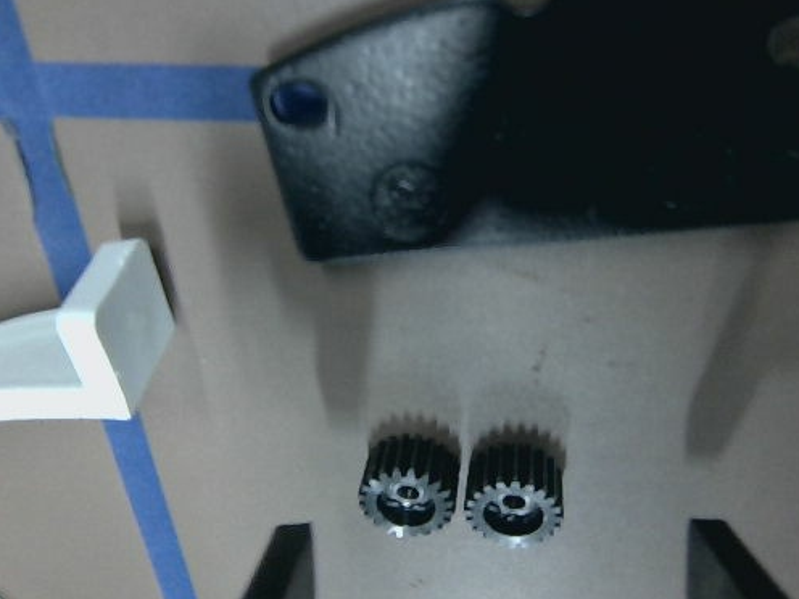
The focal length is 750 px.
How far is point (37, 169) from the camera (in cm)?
14.8
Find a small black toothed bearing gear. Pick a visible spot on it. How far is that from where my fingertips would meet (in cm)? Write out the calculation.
Where the fingertips would meet: pixel (496, 548), depth ≈ 16.0 cm
Small black toothed bearing gear: pixel (408, 487), depth ≈ 17.3 cm
Forward = object depth − fingertip depth = 17.3 − 16.0 = 1.3 cm
Right of the fingertips ≈ -2.0 cm
Down from the fingertips ≈ -1.0 cm
Distance = √(forward² + right² + down²) = √(1.3² + (-2.0)² + (-1.0)²) = 2.6 cm
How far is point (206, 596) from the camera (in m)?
0.22
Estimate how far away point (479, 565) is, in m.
0.20
